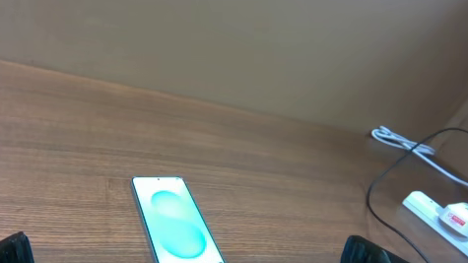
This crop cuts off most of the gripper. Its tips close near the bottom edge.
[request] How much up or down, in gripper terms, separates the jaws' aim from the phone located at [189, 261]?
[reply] Moving 16.9 cm down aligns it.
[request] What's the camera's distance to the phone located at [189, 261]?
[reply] 30.6 cm from the camera.
